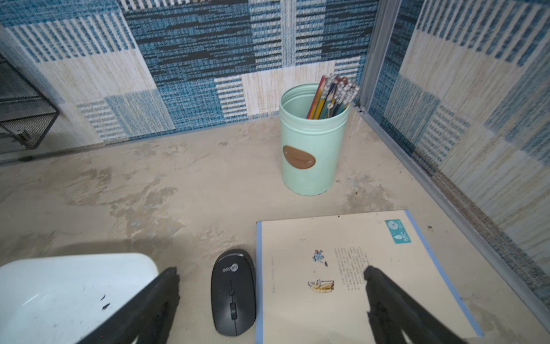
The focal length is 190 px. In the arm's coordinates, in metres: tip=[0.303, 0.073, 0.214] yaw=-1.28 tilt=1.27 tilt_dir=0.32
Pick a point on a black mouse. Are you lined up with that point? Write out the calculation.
Black mouse: at (233, 278)
Going straight down, the gripper lands at: (285, 342)
Offset right in the image: about -0.066 m
Offset up in the image: about 0.058 m
Image right, in the arm's axes = (cos(yaw), sin(yaw)) = (cos(-1.28), sin(-1.28)) = (0.287, -0.958)
Image up, in the arm's axes = (-sin(yaw), cos(yaw)) = (0.958, 0.287)
Move = offset right * image right + offset up * image up = -0.066 * (0.287, -0.958) + 0.058 * (0.958, 0.287) = (0.037, 0.080) m
Goal = tip + move = (0.303, 0.073) + (0.037, 0.080) = (0.340, 0.153) m
Distance to move = sqrt(0.037^2 + 0.080^2) = 0.088 m
Lined up (within 0.02 m)? 0.088 >= 0.02, so no
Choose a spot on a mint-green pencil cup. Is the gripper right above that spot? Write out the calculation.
Mint-green pencil cup: at (310, 138)
Going straight down, the gripper lands at: (285, 342)
Offset right in the image: about 0.048 m
Offset up in the image: about 0.199 m
Image right, in the arm's axes = (cos(yaw), sin(yaw)) = (cos(-1.28), sin(-1.28)) = (0.287, -0.958)
Image up, in the arm's axes = (-sin(yaw), cos(yaw)) = (0.958, 0.287)
Move = offset right * image right + offset up * image up = 0.048 * (0.287, -0.958) + 0.199 * (0.958, 0.287) = (0.204, 0.011) m
Goal = tip + move = (0.303, 0.073) + (0.204, 0.011) = (0.507, 0.084) m
Distance to move = sqrt(0.204^2 + 0.011^2) = 0.204 m
Lined up (within 0.02 m)? 0.204 >= 0.02, so no
